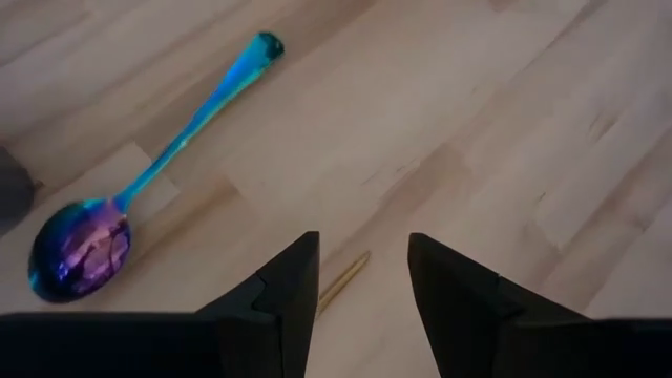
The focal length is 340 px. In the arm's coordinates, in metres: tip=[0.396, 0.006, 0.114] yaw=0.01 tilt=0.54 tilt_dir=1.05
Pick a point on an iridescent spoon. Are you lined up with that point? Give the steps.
Iridescent spoon: at (82, 240)
Going straight down, the gripper lands at: (301, 241)
Gap right in the image ≈ -0.120 m
Gap up in the image ≈ 0.001 m
Image right, in the arm's axes = (cos(yaw), sin(yaw)) = (cos(0.01), sin(0.01)) = (1.000, 0.010)
Image up, in the arm's axes = (-sin(yaw), cos(yaw)) = (-0.010, 1.000)
Move = gap right × image right + gap up × image up = -0.120 × (1.000, 0.010) + 0.001 × (-0.010, 1.000) = (-0.120, 0.000) m
Goal = tip + move = (0.396, 0.006) + (-0.120, 0.000) = (0.276, 0.006) m
Length of the move = √((-0.120)² + 0.000²) = 0.120 m
Lined up (within 0.02 m)? 0.120 ≥ 0.02, so no
